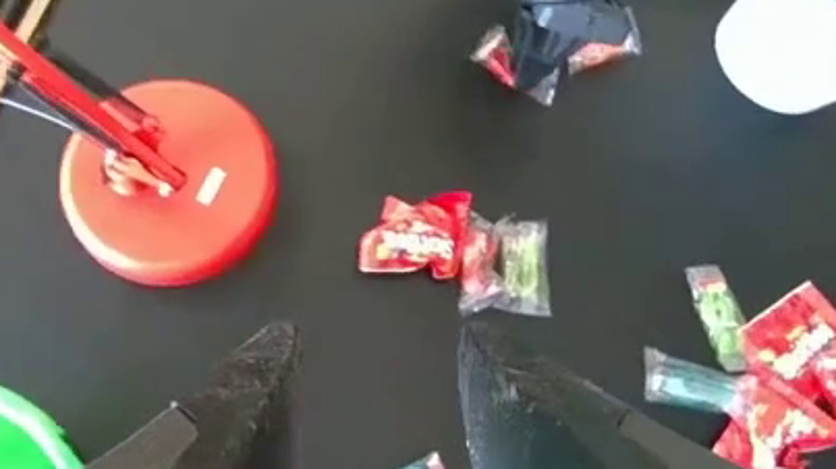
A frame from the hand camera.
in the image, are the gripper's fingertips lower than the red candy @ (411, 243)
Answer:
yes
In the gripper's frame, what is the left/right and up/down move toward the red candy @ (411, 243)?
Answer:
4.8 cm to the right, 10.7 cm down
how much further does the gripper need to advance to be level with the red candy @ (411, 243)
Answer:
~34.3 cm
